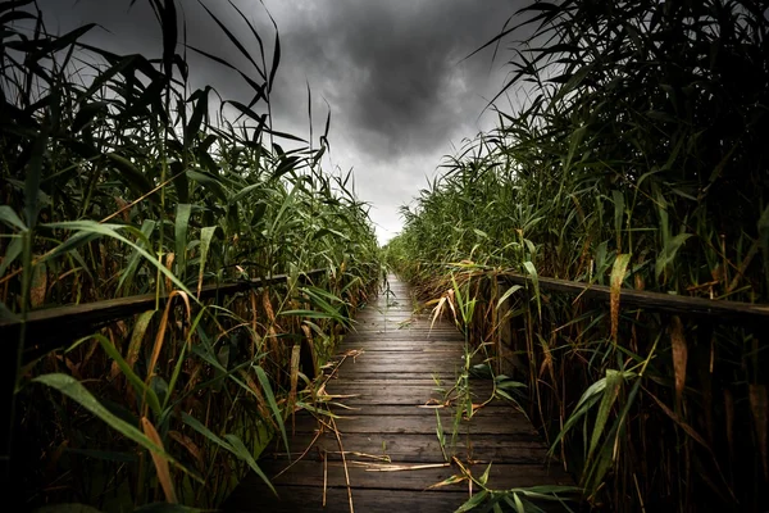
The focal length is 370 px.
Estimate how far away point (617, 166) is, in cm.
132.5
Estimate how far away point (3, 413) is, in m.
0.658
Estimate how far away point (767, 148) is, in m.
1.059
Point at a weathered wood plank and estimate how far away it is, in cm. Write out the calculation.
Location: (405, 475)
Opposite edges: (254, 482), (567, 477)
Apparent size = sqrt((567 - 254)**2 + (482 - 477)**2) = 313 px
Actual size ~ 115.0 cm
Distance = focal length * actual size / apparent size = 370 * 115.0 / 313 = 135.9 cm
